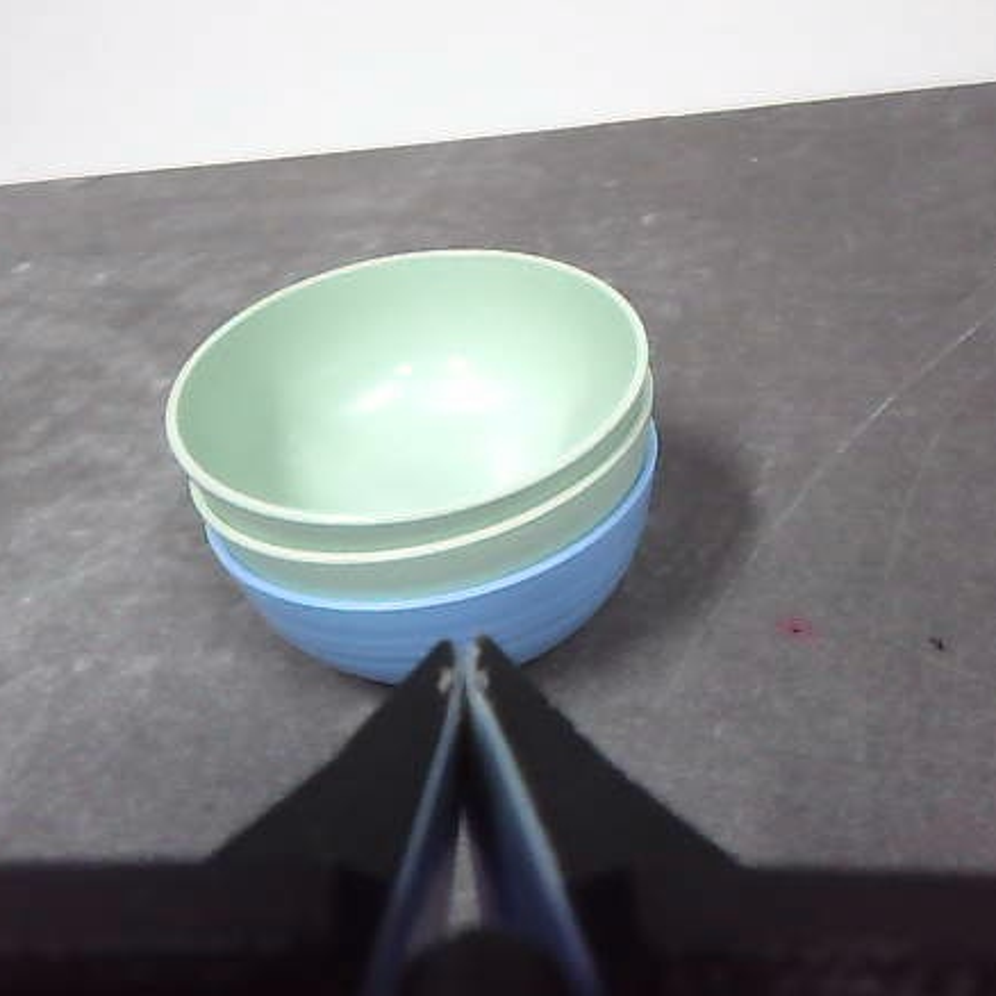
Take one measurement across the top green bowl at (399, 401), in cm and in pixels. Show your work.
Real span ~ 12.9 cm
Edge pixels: (174, 454), (643, 342)
Span in the image = sqrt((643 - 174)**2 + (454 - 342)**2) = 482 px
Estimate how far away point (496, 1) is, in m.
0.702
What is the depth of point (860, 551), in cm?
32.1
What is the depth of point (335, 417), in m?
0.367
